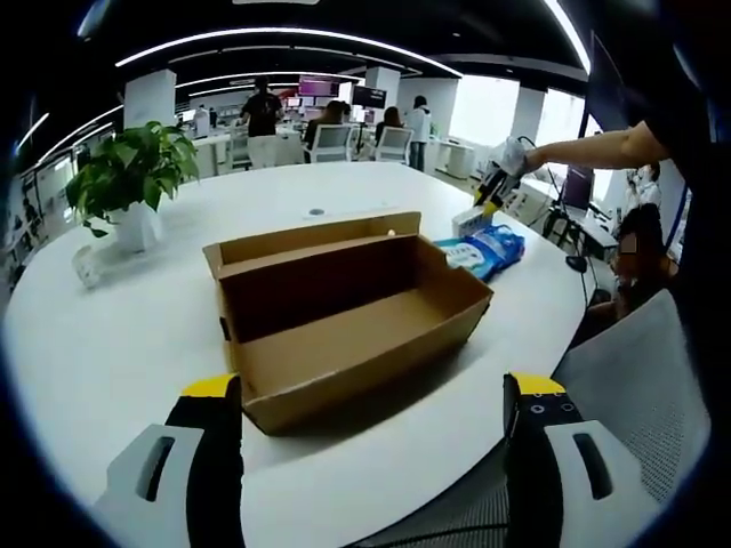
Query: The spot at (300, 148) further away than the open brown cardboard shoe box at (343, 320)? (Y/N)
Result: Y
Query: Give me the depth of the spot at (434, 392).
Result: The scene depth at the spot at (434, 392) is 25.1 cm.
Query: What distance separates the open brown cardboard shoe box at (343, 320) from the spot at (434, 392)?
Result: The distance of the open brown cardboard shoe box at (343, 320) from the spot at (434, 392) is about 15.3 cm.
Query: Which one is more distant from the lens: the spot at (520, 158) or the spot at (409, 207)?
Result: Of the spot at (520, 158) and the spot at (409, 207), the one sitting further away is the spot at (409, 207).
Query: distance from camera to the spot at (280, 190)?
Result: From the viewpoint of this photo, the spot at (280, 190) is 72.0 cm away.
